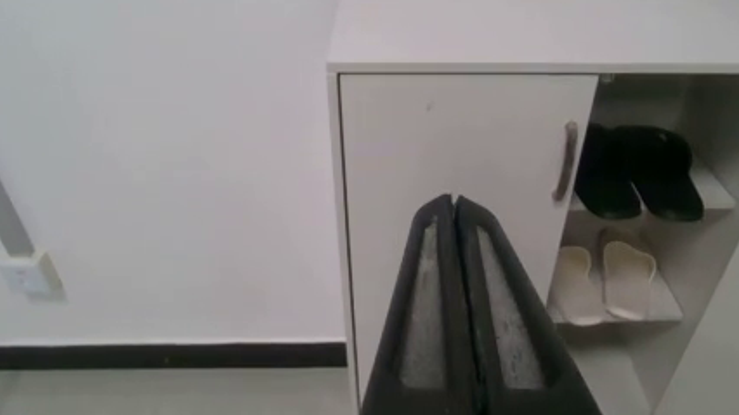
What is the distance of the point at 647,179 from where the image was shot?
68.1cm

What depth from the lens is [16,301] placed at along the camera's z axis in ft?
3.343

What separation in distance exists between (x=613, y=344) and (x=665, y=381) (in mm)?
168

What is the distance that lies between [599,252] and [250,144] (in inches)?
21.60

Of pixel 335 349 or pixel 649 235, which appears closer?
pixel 649 235

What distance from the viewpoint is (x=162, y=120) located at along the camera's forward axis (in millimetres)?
813

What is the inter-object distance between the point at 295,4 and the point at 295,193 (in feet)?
0.913

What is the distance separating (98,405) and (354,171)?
0.813 meters

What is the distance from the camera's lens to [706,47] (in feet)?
1.647

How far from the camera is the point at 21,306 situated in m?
1.028

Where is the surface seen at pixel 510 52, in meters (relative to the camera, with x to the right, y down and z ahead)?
(0.123, -0.133, 0.494)

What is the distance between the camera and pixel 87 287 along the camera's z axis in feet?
3.274

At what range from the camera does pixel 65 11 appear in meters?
0.734

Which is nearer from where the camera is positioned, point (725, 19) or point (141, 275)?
point (725, 19)

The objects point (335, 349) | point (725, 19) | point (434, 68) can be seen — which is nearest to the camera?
point (434, 68)

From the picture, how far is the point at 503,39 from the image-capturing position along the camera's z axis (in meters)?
0.522

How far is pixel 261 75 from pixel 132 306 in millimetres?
510

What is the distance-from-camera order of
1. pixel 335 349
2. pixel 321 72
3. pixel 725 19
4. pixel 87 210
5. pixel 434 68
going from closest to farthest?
pixel 434 68, pixel 725 19, pixel 321 72, pixel 87 210, pixel 335 349

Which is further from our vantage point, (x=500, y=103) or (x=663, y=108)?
(x=663, y=108)

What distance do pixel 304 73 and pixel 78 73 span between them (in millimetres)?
293

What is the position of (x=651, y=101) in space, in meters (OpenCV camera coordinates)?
(0.398, -0.149, 0.788)

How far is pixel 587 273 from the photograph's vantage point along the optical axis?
0.813 meters

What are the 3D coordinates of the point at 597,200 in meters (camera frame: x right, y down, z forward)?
(0.264, -0.008, 0.646)
